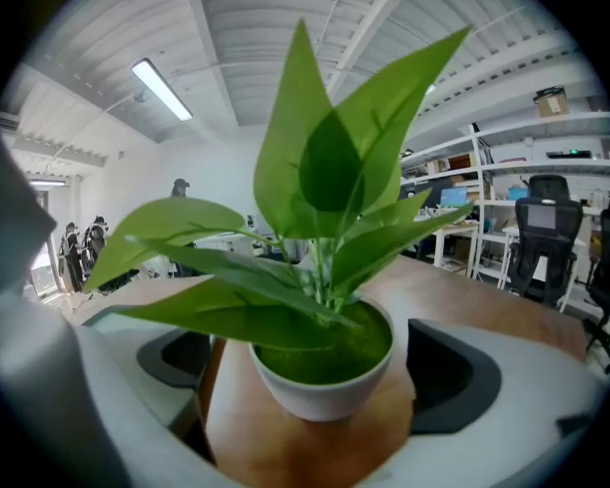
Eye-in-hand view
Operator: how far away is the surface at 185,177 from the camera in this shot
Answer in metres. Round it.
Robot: Roughly 2.22 metres from the viewpoint.
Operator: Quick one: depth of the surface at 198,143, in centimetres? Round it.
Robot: Maybe 217 centimetres.
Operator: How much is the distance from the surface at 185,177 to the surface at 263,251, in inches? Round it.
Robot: I'd say 87 inches.
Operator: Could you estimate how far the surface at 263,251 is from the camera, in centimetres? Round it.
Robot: Somewhere near 176 centimetres.
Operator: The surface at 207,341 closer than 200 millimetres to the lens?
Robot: yes
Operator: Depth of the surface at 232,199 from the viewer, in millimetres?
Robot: The depth is 2460 millimetres.
